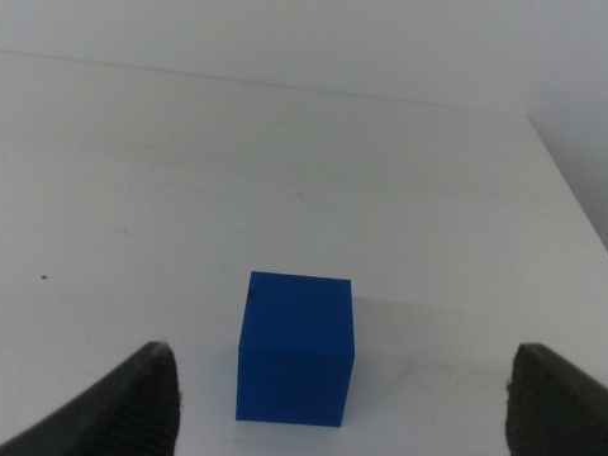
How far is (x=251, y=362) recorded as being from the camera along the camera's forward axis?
0.793ft

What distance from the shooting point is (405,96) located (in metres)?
0.626

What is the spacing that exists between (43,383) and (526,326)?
0.266m

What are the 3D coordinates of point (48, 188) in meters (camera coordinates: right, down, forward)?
(-0.182, -0.028, 0.412)

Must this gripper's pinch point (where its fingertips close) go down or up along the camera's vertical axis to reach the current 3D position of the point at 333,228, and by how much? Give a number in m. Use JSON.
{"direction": "up", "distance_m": 0.032}

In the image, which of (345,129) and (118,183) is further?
(345,129)

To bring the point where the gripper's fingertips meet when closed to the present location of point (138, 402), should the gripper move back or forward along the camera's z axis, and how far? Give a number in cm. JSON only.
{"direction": "back", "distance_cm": 2.3}

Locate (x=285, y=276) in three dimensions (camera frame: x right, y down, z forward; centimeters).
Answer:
(-0.9, 2.3, 27.5)

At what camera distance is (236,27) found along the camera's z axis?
59.4cm

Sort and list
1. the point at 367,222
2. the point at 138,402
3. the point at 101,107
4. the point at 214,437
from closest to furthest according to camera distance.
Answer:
1. the point at 138,402
2. the point at 214,437
3. the point at 367,222
4. the point at 101,107

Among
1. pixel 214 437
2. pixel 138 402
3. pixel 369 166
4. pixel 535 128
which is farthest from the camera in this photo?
pixel 535 128

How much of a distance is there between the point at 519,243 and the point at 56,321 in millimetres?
311

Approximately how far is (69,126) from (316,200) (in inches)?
8.98

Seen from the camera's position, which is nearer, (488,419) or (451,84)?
(488,419)

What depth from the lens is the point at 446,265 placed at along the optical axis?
0.385 m

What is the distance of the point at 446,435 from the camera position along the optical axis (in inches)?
10.73

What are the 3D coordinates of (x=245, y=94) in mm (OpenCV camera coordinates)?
(-61, -139, 596)

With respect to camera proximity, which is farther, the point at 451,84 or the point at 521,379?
the point at 451,84

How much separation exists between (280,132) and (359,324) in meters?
0.252

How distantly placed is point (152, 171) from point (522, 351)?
37.9cm

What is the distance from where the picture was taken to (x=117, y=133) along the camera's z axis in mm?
492

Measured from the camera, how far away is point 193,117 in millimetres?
538

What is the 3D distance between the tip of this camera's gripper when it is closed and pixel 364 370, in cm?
18.9

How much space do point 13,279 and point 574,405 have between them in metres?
0.319

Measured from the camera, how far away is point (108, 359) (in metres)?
0.291

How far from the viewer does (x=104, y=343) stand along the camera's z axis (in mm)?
298

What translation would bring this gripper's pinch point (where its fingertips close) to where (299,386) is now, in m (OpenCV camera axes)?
(-0.010, 0.037, 0.132)
